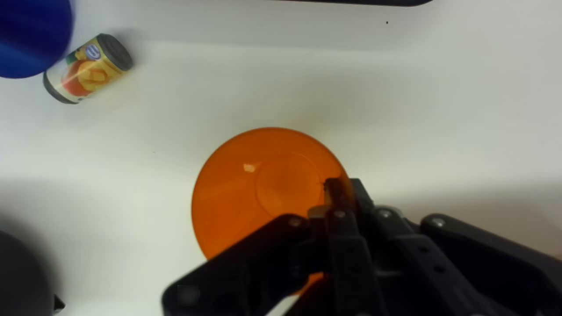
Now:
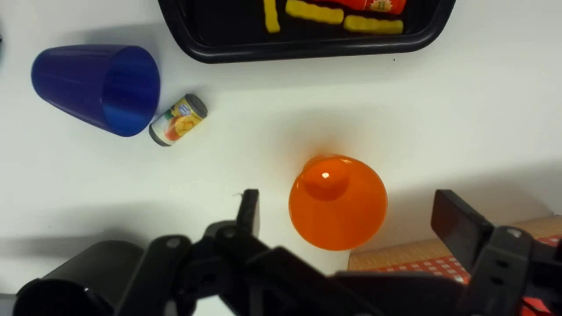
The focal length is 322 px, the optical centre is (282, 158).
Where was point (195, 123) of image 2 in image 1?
[111, 74]
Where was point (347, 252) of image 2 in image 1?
hidden
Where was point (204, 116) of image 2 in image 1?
[126, 67]
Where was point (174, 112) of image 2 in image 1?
[78, 54]
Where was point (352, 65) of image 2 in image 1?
[332, 21]
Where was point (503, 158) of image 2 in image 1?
[519, 166]
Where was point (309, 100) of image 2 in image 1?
[271, 62]
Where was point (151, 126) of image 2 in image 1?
[46, 72]
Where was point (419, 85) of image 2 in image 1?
[418, 58]
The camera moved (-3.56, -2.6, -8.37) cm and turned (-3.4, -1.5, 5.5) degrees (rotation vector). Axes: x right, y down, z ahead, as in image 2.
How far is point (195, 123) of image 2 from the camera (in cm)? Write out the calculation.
In image 1: (111, 74)
Lens distortion: small
With the camera's turn undone = (111, 74) rotated by (3.4, 1.5, -5.5) degrees = (111, 71)
Disparity in x = 111 - 195 = -84 px
Pixels from centre = 111 - 282 = -171 px
Depth = (focal length · move right - pixels from centre · move ahead) / disparity = (322 · (-3.56) - (-171) · (-8.37)) / (-84) = (-1146.32 - 1431.27) / (-84) = -2577.59 / (-84) = 30.7 cm
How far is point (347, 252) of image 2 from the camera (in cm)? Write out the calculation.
In image 1: hidden, so can't triangulate
Depth by eye ≈ 35.1 cm
